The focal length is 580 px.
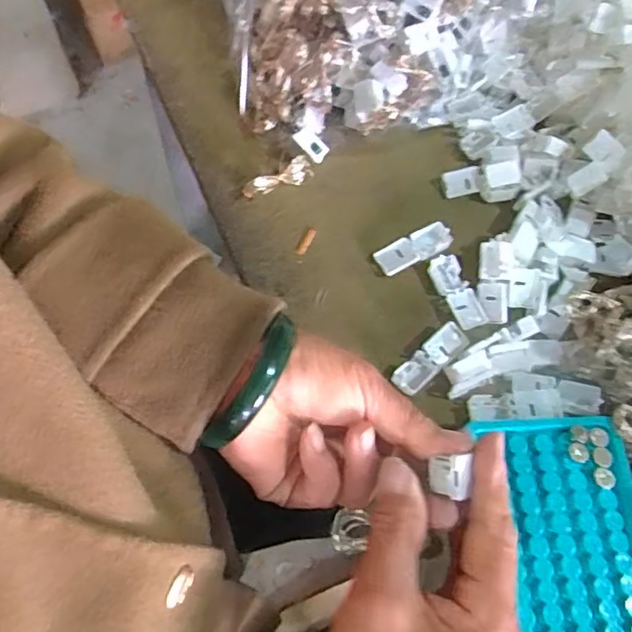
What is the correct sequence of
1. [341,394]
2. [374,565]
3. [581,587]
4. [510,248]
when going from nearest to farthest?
[374,565], [341,394], [581,587], [510,248]

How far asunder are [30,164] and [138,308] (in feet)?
0.291

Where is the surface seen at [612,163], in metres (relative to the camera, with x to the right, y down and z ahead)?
(0.208, -0.107, 0.411)

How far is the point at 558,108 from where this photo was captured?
1.466 feet

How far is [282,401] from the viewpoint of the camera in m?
0.261

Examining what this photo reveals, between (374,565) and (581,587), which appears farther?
(581,587)

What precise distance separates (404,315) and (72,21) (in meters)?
1.344

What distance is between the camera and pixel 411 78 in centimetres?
43.2

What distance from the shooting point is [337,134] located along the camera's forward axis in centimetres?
44.9

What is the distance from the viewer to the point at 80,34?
1325 mm

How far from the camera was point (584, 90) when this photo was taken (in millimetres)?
437

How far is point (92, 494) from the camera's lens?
0.203 m

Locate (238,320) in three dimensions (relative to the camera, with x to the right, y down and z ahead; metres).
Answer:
(-0.035, 0.002, 0.264)

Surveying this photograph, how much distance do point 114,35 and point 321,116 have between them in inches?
42.58

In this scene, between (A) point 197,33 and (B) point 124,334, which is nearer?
(B) point 124,334

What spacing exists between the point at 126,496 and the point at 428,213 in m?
0.304

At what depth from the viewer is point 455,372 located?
0.368 metres

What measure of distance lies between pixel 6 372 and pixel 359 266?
0.266 metres

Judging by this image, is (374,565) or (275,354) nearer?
(374,565)

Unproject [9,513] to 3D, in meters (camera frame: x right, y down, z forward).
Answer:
(-0.098, 0.063, 0.187)

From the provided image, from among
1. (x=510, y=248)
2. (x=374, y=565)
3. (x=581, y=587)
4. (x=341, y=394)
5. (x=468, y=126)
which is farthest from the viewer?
(x=468, y=126)

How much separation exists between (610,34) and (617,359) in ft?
0.792

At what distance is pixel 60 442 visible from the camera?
0.643 feet
